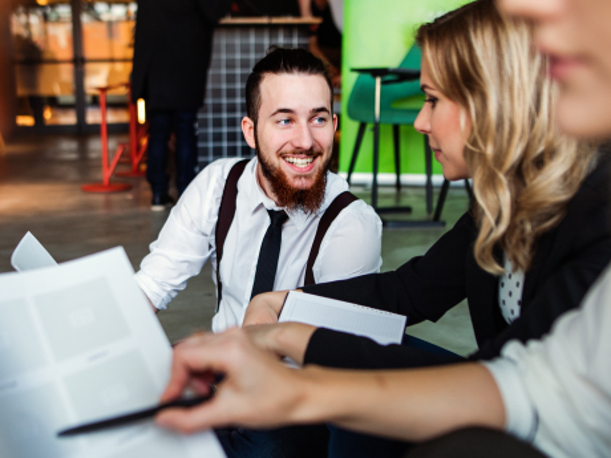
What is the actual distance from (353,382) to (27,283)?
0.32 metres

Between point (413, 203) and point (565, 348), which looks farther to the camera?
point (413, 203)

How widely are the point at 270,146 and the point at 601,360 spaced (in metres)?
1.05

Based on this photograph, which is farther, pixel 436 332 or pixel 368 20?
pixel 368 20

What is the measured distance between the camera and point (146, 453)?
494 millimetres

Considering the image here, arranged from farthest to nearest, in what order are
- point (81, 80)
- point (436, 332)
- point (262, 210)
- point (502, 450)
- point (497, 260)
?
point (81, 80) > point (436, 332) > point (262, 210) > point (497, 260) > point (502, 450)

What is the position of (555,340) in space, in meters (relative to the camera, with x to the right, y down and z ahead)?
(0.23, 0.10, 0.57)

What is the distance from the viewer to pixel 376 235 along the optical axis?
1.34 meters

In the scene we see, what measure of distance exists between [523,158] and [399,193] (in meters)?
3.66

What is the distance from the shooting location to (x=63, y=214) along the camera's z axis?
145 inches

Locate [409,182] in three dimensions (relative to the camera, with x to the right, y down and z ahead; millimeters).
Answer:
(826, -369, 4874)

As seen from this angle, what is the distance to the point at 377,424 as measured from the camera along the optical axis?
54 cm

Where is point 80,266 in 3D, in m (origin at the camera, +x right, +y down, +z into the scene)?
(-0.22, 0.04, 0.60)

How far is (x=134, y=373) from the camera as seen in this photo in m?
0.55

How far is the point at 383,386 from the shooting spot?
55cm

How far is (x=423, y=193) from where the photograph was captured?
14.9 feet

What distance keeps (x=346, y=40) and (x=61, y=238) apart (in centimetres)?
259

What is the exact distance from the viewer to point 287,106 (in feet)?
4.76

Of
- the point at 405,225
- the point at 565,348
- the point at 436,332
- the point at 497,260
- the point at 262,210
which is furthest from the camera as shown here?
the point at 405,225

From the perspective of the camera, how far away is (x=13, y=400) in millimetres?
497

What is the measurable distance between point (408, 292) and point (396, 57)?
12.7 ft

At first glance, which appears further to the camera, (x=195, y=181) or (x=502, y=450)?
(x=195, y=181)

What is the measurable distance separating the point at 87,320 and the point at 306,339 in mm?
244
